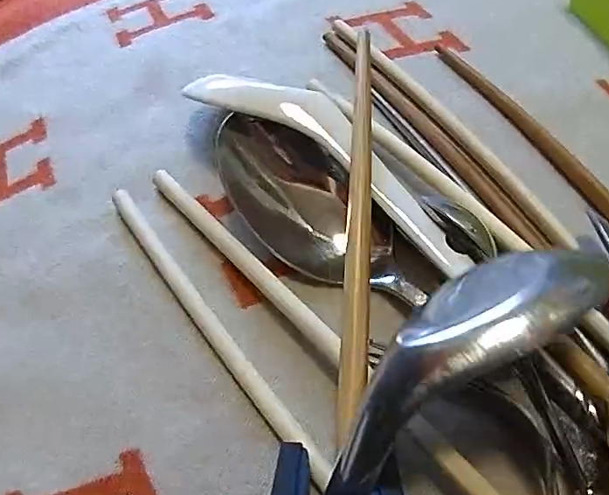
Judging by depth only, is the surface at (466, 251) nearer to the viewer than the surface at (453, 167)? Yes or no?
Yes.

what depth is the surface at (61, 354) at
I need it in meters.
Approximately 0.15 meters.

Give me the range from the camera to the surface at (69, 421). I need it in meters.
Approximately 0.14 meters.

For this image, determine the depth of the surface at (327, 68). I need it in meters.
Approximately 0.21 meters.

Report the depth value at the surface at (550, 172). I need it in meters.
Approximately 0.18 meters.

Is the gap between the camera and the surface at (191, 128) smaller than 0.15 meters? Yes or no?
No.

